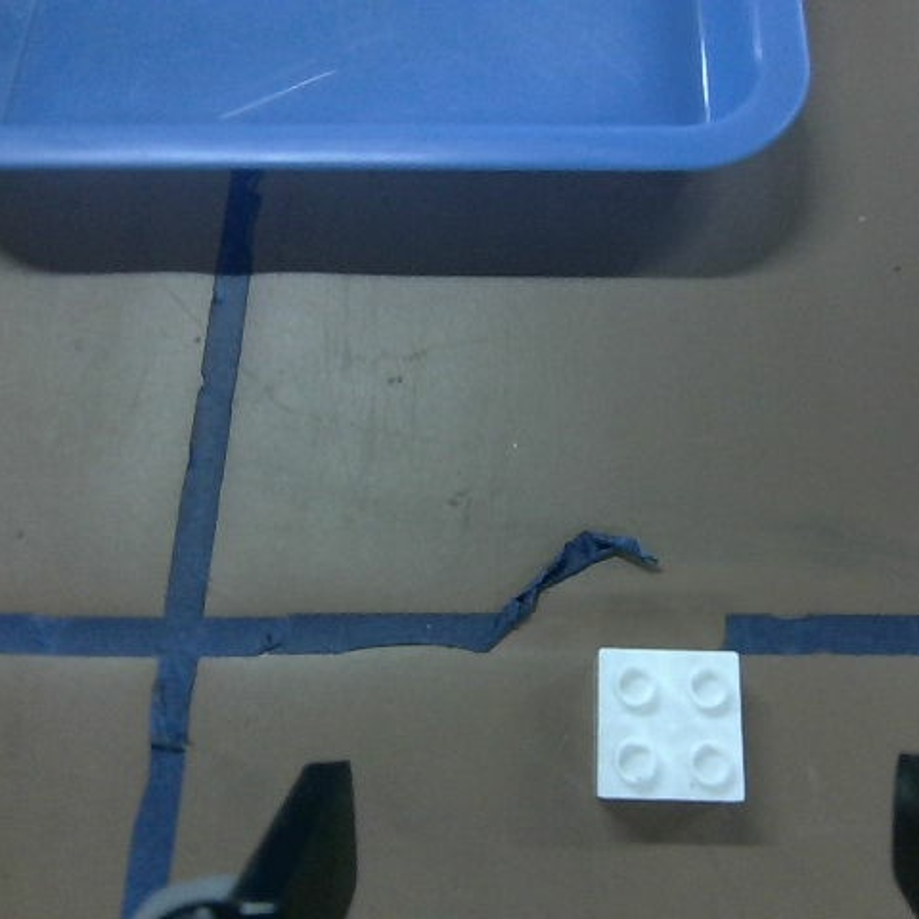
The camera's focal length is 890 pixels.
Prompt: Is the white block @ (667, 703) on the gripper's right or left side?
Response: right

